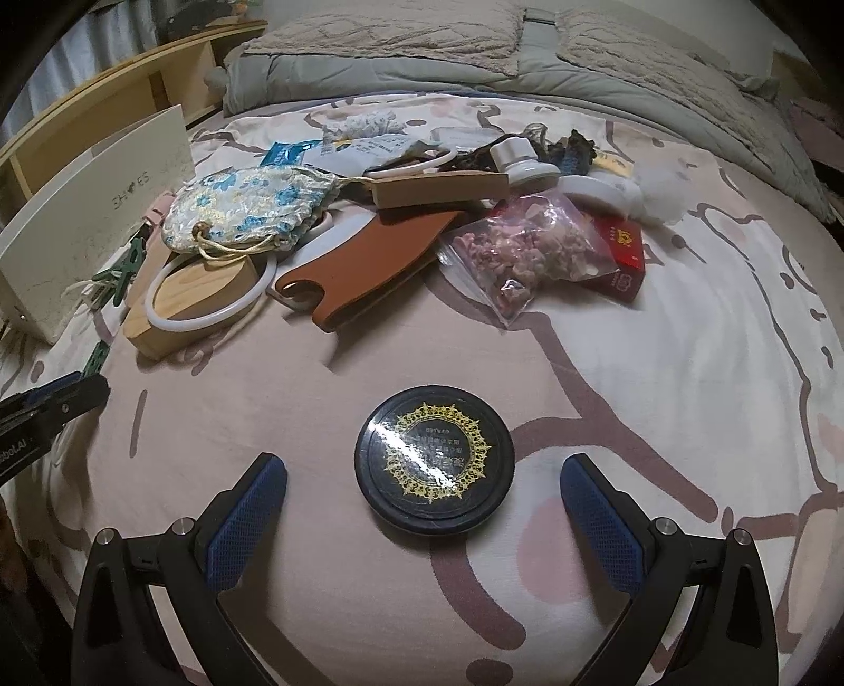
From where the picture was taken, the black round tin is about 90mm away.
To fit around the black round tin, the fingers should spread 47mm.
